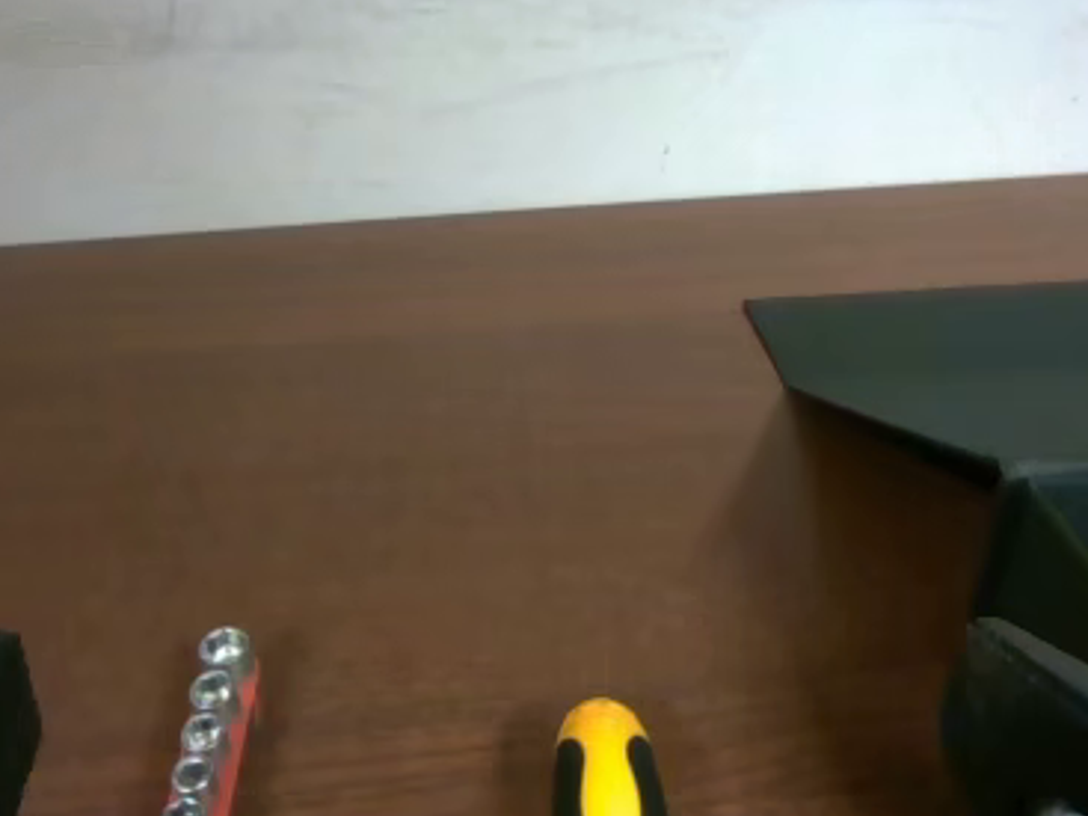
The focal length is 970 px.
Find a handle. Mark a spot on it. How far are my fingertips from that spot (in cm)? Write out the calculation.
Where the fingertips would meet: pixel (485, 676), depth: about 9.5 cm
Handle: pixel (606, 790), depth: about 23.4 cm
Forward = object depth - fingertip depth = 23.4 - 9.5 = 13.9 cm
Right of the fingertips: about 2.8 cm
Down from the fingertips: about 7.7 cm
Total distance = sqrt(forward^2 + right^2 + down^2) = sqrt(13.9^2 + 2.8^2 + 7.7^2) = 16.1 cm
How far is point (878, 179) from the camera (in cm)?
62.0
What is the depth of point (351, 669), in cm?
30.7
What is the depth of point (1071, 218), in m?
0.574
